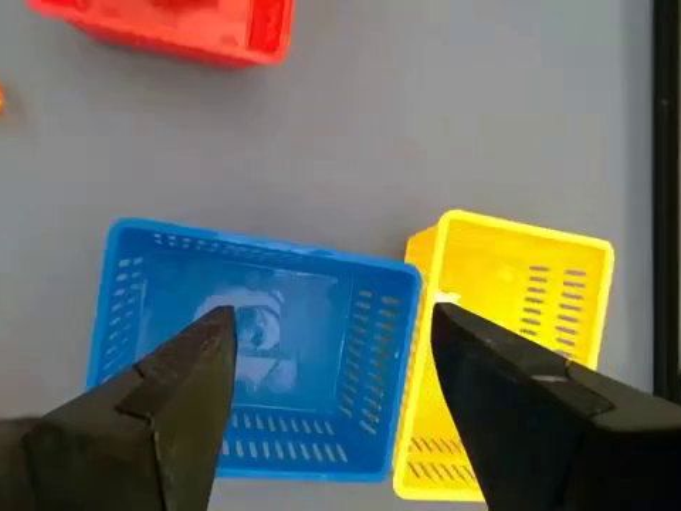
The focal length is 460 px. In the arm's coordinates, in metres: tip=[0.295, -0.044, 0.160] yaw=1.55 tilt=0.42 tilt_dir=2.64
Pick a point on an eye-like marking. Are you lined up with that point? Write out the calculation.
Eye-like marking: at (253, 330)
Going straight down, the gripper lands at: (249, 286)
Error right in the picture: about 0.003 m
Error up in the picture: about -0.025 m
Picture right, in the arm's axes = (cos(yaw), sin(yaw)) = (cos(1.55), sin(1.55)) = (0.021, 1.000)
Picture up, in the arm's axes = (-sin(yaw), cos(yaw)) = (-1.000, 0.021)
Move = error right * picture right + error up * picture up = 0.003 * (0.021, 1.000) + (-0.025) * (-1.000, 0.021) = (0.025, 0.002) m
Target = tip + move = (0.295, -0.044) + (0.025, 0.002) = (0.320, -0.042) m
Length of the move = sqrt(0.025^2 + 0.002^2) = 0.025 m
Lined up (within 0.02 m)? 0.025 >= 0.02, so no
